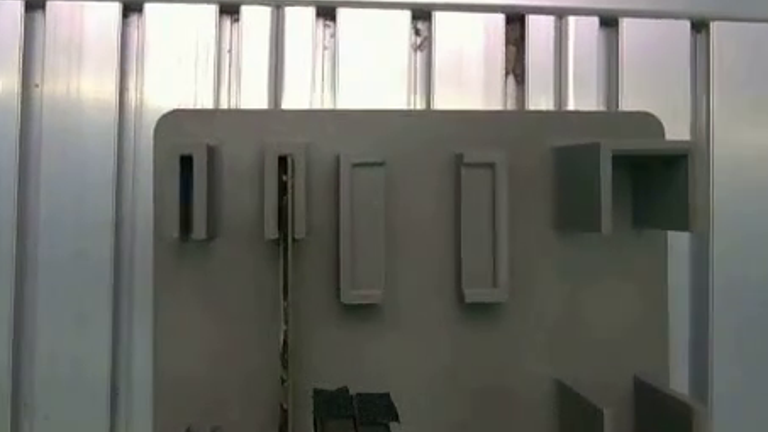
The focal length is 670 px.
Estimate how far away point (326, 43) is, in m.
0.28
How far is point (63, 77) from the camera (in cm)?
27.4
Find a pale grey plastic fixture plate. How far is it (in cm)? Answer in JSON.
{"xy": [475, 263], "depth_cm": 26.0}
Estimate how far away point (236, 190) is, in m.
0.27
